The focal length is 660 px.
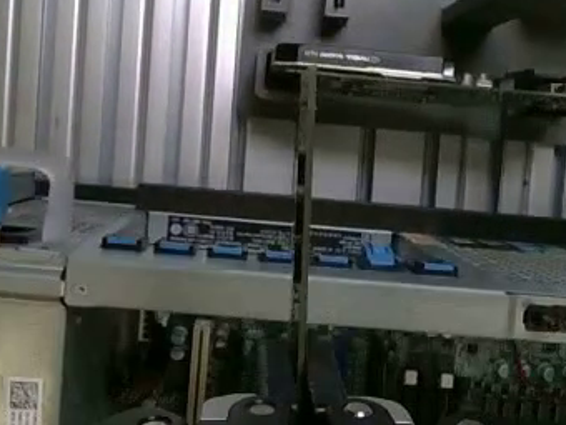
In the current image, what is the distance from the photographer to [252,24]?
387 mm

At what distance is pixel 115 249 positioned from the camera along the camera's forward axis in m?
0.247

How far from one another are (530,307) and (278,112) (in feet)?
0.657

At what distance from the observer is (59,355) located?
23.5cm

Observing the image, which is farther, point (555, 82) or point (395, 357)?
point (395, 357)

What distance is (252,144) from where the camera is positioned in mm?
396

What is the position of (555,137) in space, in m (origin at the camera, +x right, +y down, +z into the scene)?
(0.165, -0.046, 0.405)

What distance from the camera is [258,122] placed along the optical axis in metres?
0.395

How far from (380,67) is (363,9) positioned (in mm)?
84

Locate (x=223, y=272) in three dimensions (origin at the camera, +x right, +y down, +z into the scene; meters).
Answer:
(-0.021, 0.021, 0.231)

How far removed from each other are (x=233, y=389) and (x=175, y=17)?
224 mm

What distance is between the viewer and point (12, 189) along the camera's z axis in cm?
27.1

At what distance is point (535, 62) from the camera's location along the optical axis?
397mm

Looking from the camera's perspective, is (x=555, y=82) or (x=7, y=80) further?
(x=7, y=80)

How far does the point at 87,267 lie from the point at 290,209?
7.00 inches

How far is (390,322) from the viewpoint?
23.6cm

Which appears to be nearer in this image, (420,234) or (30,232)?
(30,232)

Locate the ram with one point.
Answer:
[307, 249]
